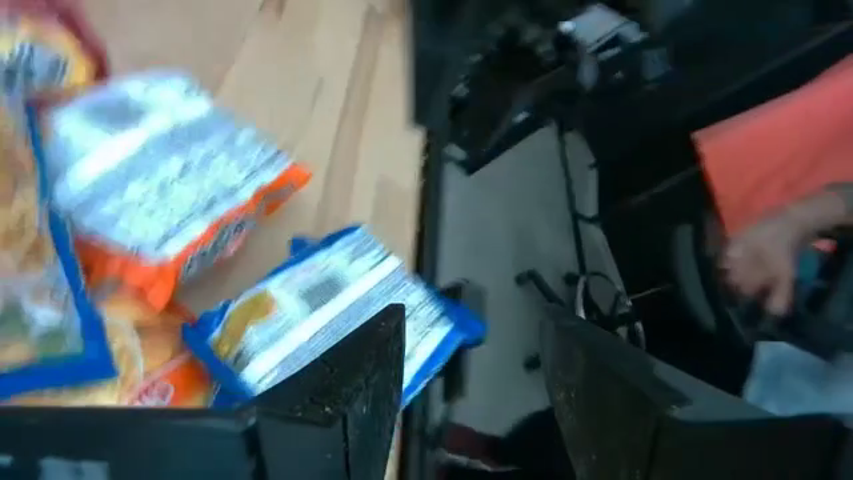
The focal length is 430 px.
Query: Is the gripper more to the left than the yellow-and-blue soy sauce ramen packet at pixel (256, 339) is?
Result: no
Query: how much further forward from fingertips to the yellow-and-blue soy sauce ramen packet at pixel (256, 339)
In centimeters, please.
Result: 8.6
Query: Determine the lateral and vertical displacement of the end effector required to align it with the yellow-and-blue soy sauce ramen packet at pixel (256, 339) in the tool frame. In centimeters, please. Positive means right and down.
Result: (-9.6, 6.1)
